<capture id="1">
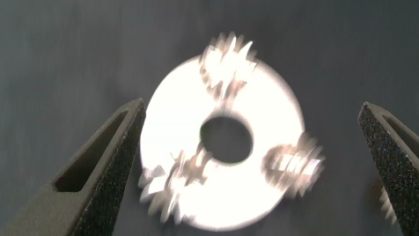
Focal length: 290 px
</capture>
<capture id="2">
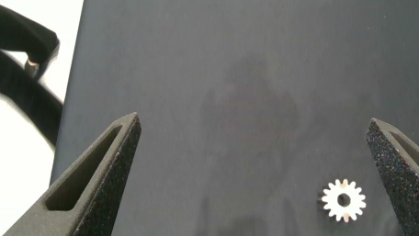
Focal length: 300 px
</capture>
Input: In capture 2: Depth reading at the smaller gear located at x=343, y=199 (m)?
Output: Approximately 0.371 metres.
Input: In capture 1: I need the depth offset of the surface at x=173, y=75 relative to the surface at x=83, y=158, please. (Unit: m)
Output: Approximately 0.149 metres.
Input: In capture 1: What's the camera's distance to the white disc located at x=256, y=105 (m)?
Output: Approximately 0.252 metres.
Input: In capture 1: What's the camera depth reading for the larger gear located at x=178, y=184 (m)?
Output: Approximately 0.228 metres.
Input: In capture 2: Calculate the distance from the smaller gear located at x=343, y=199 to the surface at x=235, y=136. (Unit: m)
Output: Approximately 0.165 metres.
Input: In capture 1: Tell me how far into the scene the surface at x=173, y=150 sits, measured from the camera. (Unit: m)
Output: Approximately 0.230 metres.
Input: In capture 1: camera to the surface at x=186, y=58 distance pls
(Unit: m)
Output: Approximately 0.251 metres.
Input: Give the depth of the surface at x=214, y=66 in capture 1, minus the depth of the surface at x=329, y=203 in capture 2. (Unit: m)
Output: -0.136 metres.
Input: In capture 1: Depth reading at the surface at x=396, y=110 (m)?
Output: Approximately 0.295 metres.
